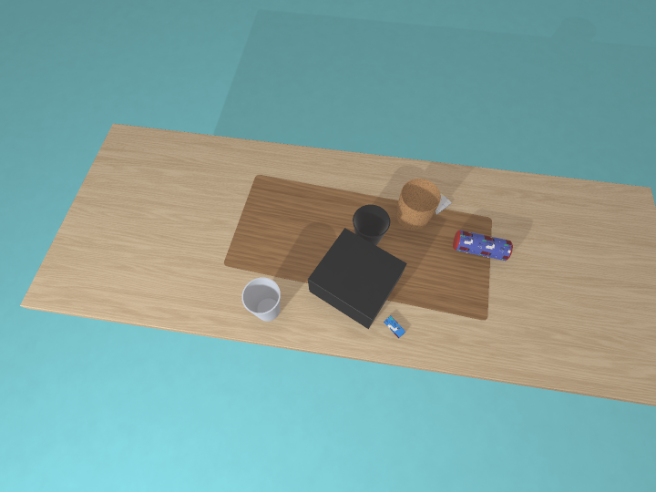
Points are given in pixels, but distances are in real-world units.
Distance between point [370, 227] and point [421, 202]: 16 centimetres
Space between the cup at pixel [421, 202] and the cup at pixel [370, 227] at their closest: 4 centimetres
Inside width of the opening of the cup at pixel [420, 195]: 10 centimetres
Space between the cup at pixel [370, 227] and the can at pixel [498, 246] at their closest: 18 centimetres
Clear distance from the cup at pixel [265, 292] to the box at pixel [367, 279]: 7 centimetres
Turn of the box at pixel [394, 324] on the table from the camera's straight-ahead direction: 40°
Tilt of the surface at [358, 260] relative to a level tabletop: 0°
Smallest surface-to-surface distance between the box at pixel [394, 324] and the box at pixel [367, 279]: 2 centimetres
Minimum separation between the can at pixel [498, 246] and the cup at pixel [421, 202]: 7 centimetres
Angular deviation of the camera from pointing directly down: 25°
